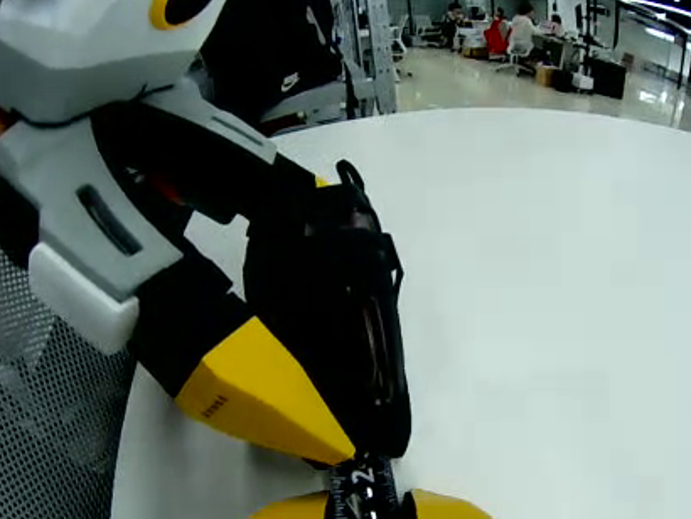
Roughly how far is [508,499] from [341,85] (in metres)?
0.945

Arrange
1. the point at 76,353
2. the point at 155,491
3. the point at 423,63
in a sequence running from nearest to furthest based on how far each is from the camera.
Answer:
the point at 155,491 < the point at 76,353 < the point at 423,63

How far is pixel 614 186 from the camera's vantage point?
263 mm

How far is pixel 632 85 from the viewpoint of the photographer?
3.319m

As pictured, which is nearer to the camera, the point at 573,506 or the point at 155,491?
the point at 573,506

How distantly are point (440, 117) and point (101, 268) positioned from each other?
440mm

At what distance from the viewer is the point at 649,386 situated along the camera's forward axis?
11.9cm

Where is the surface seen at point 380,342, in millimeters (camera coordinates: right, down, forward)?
(9, 23, 96)

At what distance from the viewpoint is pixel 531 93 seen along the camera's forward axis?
3066 millimetres

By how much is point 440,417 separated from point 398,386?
0.161ft

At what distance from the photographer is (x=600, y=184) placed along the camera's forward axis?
0.267 meters

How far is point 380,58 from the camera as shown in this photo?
2.615ft

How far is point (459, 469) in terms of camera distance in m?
0.114

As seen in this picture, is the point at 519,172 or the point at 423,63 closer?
the point at 519,172

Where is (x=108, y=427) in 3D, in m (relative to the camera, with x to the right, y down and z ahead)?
(-0.145, 0.091, 0.162)

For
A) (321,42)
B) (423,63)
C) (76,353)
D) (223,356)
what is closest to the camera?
(223,356)

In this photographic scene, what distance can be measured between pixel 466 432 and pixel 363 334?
2.83 inches

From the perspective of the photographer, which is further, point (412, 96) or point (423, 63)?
point (423, 63)

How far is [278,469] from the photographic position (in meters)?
0.126

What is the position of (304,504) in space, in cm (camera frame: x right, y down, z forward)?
(-1.3, 6.9, 8.4)

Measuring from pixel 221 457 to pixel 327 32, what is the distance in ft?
3.400

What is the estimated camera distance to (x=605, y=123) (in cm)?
41.1

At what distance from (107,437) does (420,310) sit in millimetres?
197
